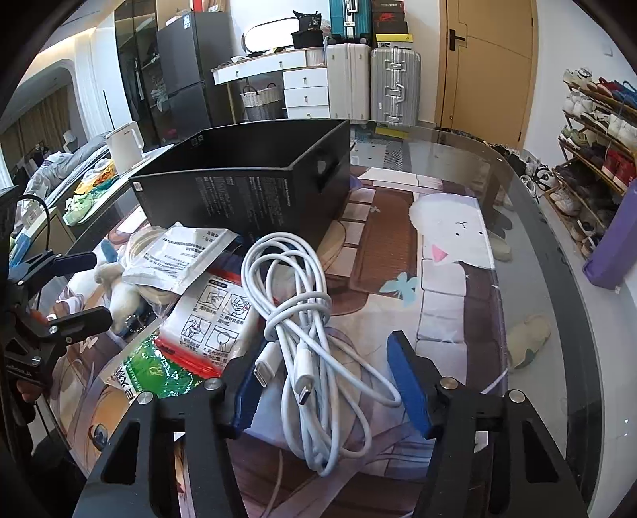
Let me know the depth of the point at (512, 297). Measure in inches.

approx. 5.6 inches

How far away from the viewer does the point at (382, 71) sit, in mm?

approx. 1190 millimetres

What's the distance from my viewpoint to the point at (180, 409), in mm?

approx. 60 millimetres

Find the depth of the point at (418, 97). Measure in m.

approx. 1.279 metres

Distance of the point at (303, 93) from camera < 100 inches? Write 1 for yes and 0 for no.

1

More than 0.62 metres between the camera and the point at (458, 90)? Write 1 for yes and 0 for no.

1

